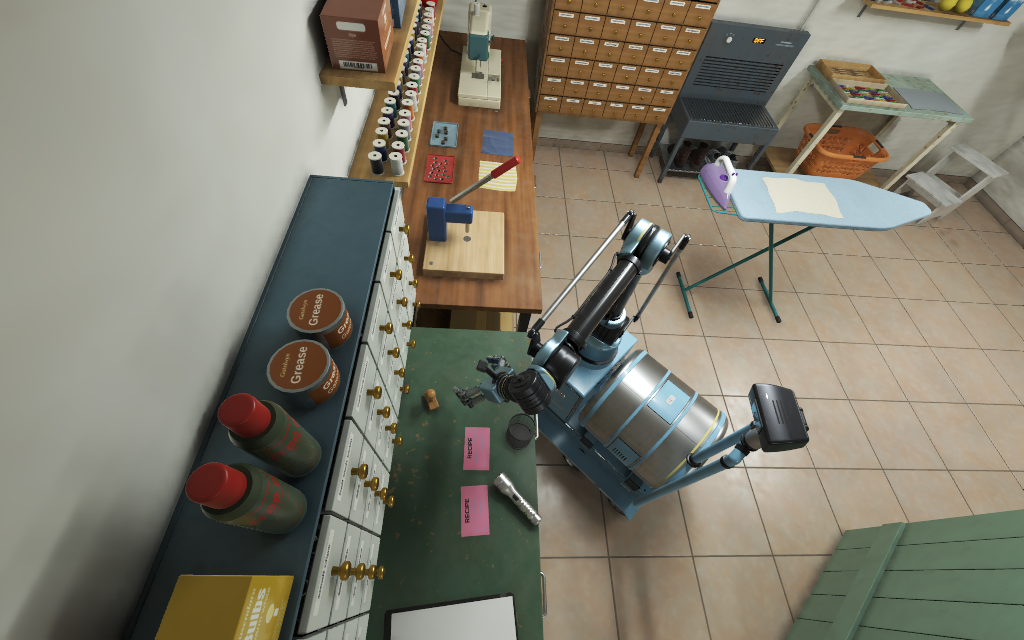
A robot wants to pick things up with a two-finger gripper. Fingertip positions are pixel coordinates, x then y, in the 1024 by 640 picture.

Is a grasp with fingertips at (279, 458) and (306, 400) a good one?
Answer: No

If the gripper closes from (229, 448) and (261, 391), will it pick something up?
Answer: Yes

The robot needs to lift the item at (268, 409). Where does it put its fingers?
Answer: [[217, 437], [283, 402]]

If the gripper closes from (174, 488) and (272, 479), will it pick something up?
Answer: Yes

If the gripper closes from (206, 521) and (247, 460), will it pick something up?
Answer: Yes

